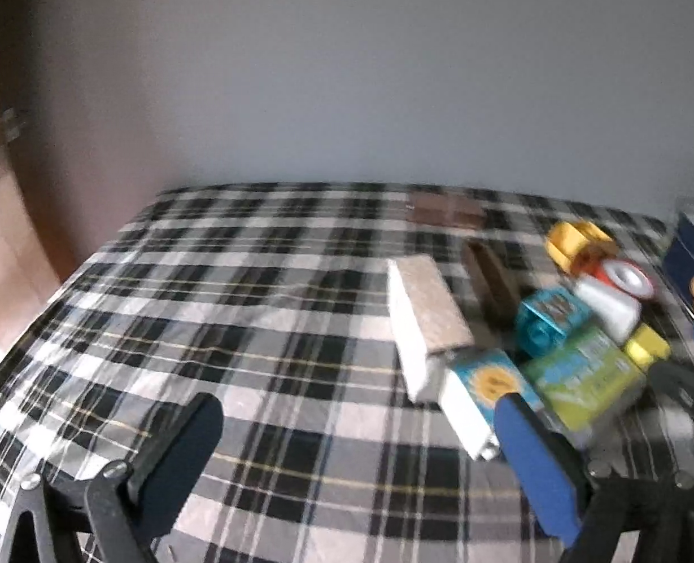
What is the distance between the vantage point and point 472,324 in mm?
216

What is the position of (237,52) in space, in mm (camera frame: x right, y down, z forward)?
(-136, -284, 343)

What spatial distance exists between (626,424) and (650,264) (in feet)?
0.76

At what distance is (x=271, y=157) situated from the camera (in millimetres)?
426

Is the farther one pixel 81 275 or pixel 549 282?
pixel 81 275

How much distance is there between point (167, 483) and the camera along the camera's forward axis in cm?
6.7

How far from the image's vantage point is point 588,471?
0.191 feet

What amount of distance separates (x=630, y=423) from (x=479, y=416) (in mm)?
113

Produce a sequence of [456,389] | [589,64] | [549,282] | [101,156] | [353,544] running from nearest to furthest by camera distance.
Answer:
[353,544], [456,389], [549,282], [589,64], [101,156]

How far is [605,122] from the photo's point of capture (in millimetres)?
308

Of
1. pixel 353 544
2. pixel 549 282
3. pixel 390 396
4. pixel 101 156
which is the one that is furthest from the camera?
pixel 101 156

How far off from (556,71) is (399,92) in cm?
19.2

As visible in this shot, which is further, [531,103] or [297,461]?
[531,103]

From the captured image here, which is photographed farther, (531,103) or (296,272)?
(531,103)

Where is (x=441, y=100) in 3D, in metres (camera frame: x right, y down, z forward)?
(0.106, -0.210, 0.349)

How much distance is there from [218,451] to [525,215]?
36.5 cm

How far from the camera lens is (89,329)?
0.764 ft

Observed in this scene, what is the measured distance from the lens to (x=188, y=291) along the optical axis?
10.38 inches

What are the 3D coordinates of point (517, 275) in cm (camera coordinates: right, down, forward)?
(13.8, -0.6, 25.7)

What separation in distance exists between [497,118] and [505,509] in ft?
1.27

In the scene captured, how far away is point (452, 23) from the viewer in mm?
289

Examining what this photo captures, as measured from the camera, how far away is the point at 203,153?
435 millimetres

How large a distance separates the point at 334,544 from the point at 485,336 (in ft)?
0.50
